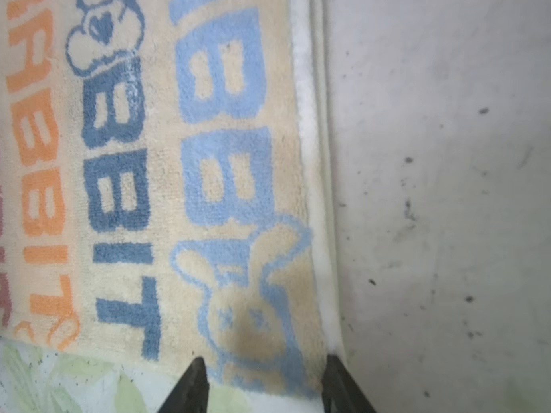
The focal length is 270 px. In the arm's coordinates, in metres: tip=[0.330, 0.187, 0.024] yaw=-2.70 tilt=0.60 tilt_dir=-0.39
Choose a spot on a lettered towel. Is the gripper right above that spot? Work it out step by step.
Lettered towel: at (133, 100)
Going straight down, the gripper lands at: (274, 355)
Error right in the image ≈ -0.064 m
Error up in the image ≈ 0.099 m
Image right, in the arm's axes = (cos(yaw), sin(yaw)) = (cos(-2.70), sin(-2.70)) = (-0.904, -0.427)
Image up, in the arm's axes = (-sin(yaw), cos(yaw)) = (0.427, -0.904)
Move = error right * image right + error up * image up = -0.064 * (-0.904, -0.427) + 0.099 * (0.427, -0.904) = (0.100, -0.062) m
Target = tip + move = (0.330, 0.187) + (0.100, -0.062) = (0.430, 0.125) m
Length of the move = sqrt(0.100^2 + (-0.062)^2) = 0.118 m
Lined up (within 0.02 m)? 0.118 >= 0.02, so no
